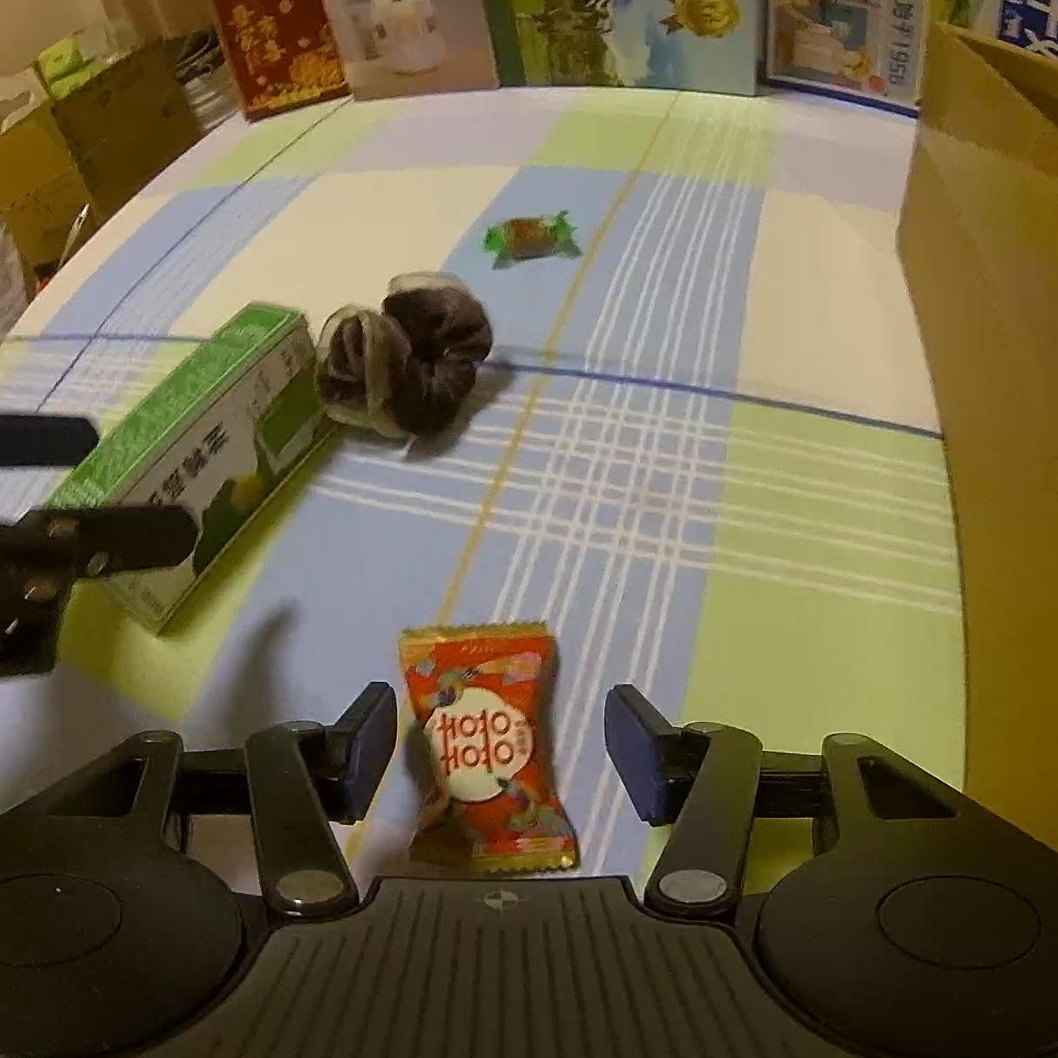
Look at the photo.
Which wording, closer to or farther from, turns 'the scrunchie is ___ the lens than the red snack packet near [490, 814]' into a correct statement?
farther from
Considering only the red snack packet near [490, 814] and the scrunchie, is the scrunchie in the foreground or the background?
the background
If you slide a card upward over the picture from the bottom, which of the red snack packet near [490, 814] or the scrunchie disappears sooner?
the red snack packet
